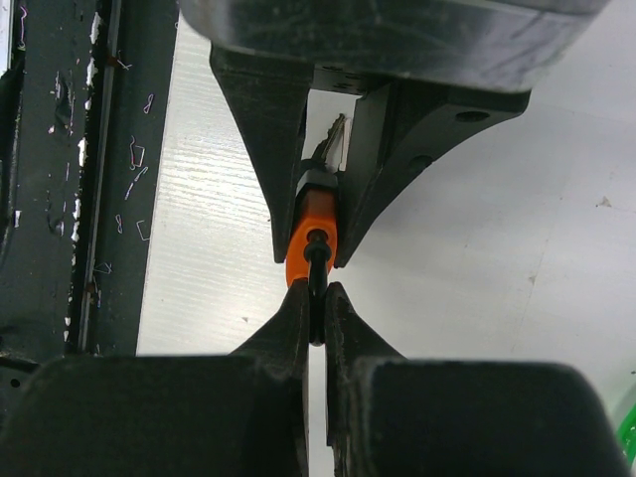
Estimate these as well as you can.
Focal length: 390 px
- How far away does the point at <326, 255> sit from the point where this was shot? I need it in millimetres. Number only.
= 146
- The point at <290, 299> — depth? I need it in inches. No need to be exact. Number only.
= 5
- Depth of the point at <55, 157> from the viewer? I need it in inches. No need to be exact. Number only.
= 9
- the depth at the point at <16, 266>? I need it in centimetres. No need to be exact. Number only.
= 24
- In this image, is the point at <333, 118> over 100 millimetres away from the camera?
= Yes
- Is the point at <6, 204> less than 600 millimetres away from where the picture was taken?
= Yes
